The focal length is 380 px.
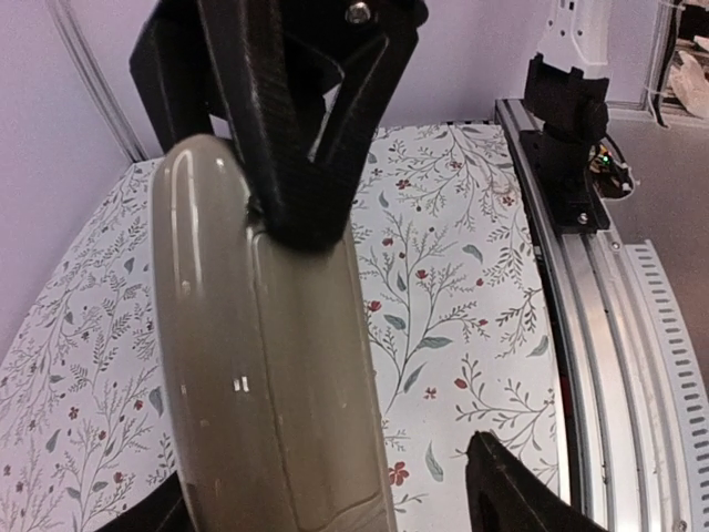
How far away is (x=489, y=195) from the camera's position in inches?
16.46

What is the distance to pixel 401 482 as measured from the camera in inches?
9.48

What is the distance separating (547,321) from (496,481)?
0.884ft

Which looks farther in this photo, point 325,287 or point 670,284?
point 670,284

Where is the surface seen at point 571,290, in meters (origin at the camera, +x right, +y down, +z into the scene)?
(0.207, 0.028, 0.314)

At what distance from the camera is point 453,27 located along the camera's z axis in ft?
1.593

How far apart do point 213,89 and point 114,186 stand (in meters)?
0.696

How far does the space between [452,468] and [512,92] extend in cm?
56.9

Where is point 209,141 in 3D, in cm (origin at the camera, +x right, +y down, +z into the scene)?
(-2.6, -2.2, 6.3)

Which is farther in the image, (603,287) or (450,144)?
(450,144)

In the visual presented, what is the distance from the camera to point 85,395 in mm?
333

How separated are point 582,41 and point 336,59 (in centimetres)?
31.1

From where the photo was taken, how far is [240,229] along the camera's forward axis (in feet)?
0.203

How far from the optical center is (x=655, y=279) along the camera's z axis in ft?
0.968

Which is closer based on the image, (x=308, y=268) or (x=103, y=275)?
(x=308, y=268)

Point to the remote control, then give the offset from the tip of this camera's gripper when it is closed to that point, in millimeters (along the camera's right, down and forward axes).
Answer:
(266,366), offset (-14, -35, -34)

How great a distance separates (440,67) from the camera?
537mm

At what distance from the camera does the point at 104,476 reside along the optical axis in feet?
0.884
